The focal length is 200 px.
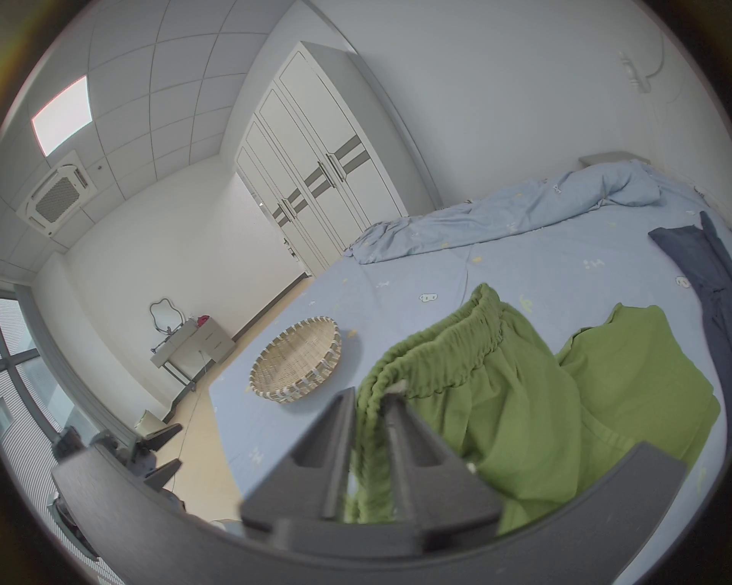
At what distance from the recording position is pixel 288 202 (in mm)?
1801

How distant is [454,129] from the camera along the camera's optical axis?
109.6 cm

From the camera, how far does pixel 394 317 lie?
0.52 m

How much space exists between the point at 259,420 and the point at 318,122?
165.2 centimetres

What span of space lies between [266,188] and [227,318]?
237.1cm

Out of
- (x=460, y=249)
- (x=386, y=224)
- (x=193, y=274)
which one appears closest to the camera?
(x=460, y=249)

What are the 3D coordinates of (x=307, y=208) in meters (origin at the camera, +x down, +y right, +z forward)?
(-0.794, -0.546, 1.729)

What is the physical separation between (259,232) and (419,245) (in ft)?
11.03

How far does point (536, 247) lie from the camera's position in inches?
16.27

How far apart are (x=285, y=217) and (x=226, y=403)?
75.02 inches

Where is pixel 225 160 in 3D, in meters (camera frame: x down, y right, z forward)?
(-2.302, -2.436, 2.586)

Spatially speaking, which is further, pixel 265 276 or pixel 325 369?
pixel 265 276

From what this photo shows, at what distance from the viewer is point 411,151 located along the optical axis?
1373 mm

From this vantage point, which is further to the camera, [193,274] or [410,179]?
[193,274]

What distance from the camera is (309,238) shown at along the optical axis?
6.632 feet

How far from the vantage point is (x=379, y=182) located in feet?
3.97

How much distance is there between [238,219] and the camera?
3.03 metres

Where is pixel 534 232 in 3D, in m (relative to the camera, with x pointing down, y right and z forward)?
(-0.178, 0.500, 0.461)

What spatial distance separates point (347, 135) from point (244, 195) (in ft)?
9.81

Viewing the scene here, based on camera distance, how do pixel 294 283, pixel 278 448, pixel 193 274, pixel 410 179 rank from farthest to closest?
pixel 294 283
pixel 193 274
pixel 410 179
pixel 278 448

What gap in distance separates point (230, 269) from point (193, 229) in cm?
94.4

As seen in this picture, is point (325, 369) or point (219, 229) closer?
point (325, 369)

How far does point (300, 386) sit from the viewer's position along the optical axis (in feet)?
1.26
